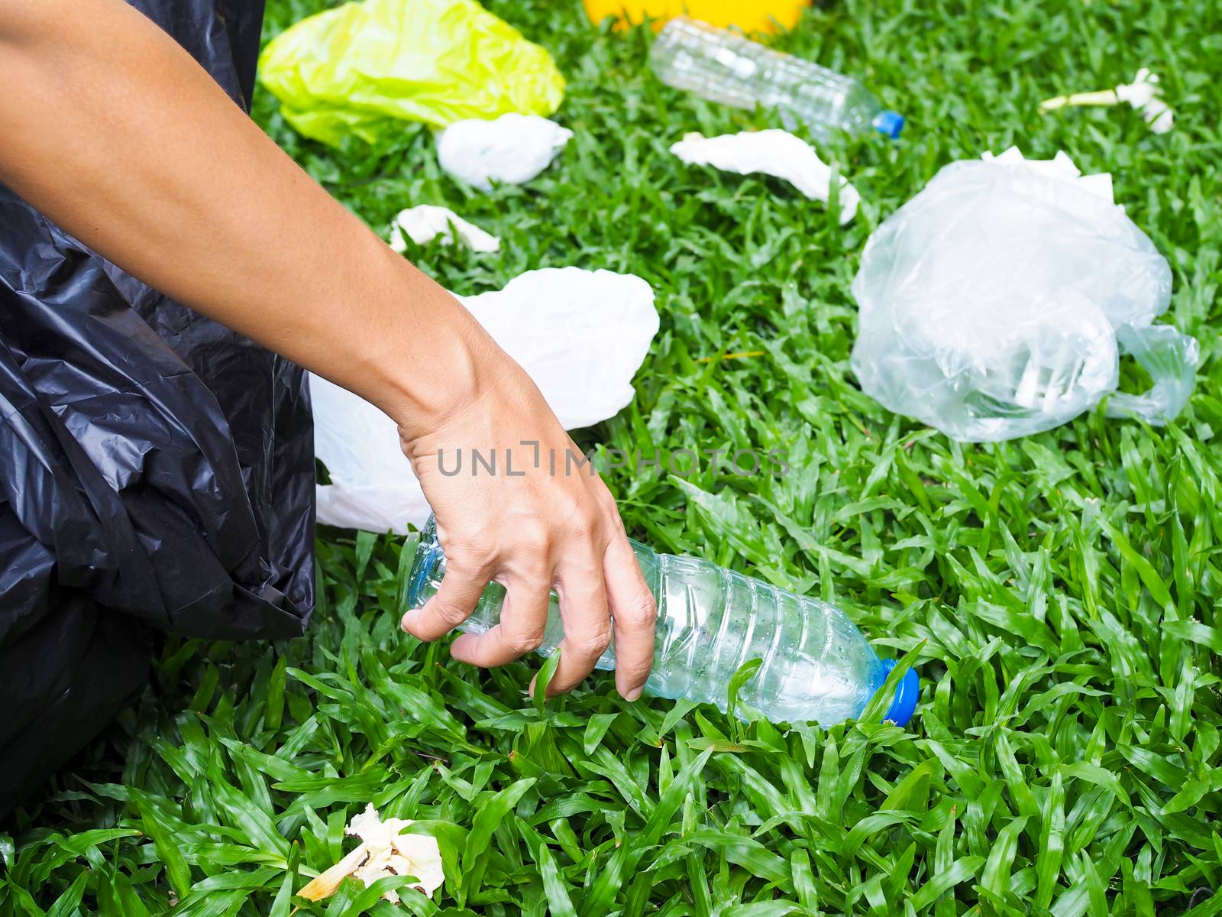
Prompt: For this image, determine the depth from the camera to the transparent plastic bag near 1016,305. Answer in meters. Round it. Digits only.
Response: 0.76

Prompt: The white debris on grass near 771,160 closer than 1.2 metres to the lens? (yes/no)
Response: yes

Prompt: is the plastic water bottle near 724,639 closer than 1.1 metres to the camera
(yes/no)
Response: yes

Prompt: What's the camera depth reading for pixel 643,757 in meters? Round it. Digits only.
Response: 0.64

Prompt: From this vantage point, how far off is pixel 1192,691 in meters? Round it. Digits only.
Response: 0.63

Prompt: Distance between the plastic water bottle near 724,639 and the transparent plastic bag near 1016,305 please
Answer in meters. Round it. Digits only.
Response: 0.23

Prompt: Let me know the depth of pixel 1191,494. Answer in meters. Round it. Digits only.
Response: 0.70

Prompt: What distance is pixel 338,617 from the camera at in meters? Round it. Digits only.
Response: 0.70

